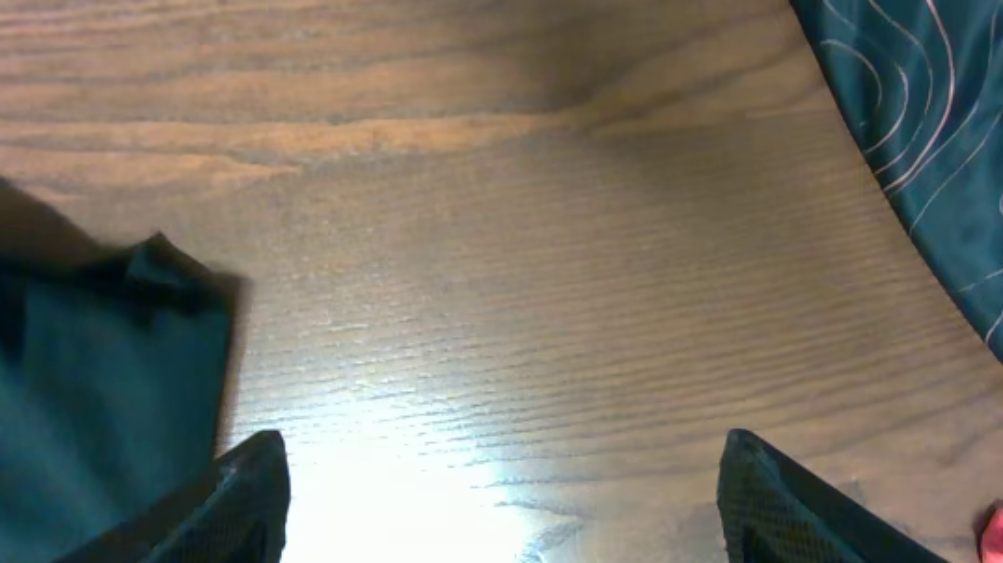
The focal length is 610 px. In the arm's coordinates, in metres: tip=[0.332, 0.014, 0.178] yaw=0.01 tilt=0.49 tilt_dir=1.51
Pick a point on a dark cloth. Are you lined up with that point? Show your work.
Dark cloth: pixel (69, 360)
Spot straight below the gripper: (488, 357)
Error right in the picture ≈ -0.184 m
Error up in the picture ≈ 0.000 m
Picture right, in the arm's axes = (cos(yaw), sin(yaw)) = (cos(0.01), sin(0.01)) = (1.000, 0.010)
Picture up, in the arm's axes = (-sin(yaw), cos(yaw)) = (-0.010, 1.000)
Move = error right × picture right + error up × picture up = -0.184 × (1.000, 0.010) + 0.000 × (-0.010, 1.000) = (-0.184, -0.002) m
Goal = tip + move = (0.332, 0.014) + (-0.184, -0.002) = (0.148, 0.012) m
Length of the move = √((-0.184)² + (-0.002)²) = 0.184 m
Lined up (within 0.02 m)? 0.184 ≥ 0.02, so no
